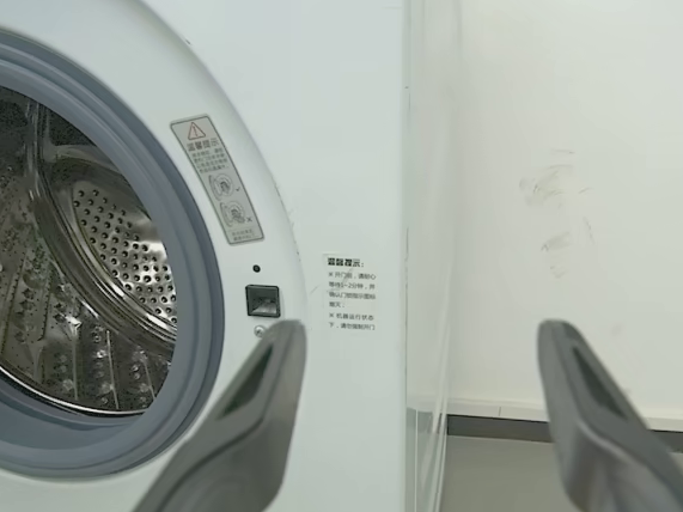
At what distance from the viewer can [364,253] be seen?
360mm

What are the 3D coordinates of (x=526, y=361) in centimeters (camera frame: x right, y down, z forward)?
(33.1, 18.8, 101.3)

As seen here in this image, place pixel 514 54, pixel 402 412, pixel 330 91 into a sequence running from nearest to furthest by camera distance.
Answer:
pixel 330 91 → pixel 402 412 → pixel 514 54

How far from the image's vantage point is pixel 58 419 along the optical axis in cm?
57.4

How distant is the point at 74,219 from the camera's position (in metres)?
0.904

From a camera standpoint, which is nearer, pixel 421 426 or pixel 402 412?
pixel 402 412

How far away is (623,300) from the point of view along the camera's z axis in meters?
0.941

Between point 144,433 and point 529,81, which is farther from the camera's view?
point 529,81

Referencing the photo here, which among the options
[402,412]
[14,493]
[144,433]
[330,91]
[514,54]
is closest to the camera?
[330,91]

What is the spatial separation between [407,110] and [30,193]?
2.328 feet

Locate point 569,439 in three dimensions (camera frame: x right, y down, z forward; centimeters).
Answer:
(3.6, 2.9, 8.7)

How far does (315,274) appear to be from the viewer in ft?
1.219

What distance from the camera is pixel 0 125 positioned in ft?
2.653

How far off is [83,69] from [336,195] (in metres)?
0.179

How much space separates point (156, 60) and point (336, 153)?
12.6cm

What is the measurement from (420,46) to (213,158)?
145 mm

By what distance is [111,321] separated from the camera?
0.882m

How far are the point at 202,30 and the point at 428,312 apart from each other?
0.859ft

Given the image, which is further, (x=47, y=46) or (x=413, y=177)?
(x=47, y=46)

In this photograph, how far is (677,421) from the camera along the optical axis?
3.141ft

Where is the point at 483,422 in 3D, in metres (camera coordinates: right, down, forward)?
(0.267, 0.313, 1.066)

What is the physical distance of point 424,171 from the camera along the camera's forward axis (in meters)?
0.393

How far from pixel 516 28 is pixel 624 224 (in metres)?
0.349
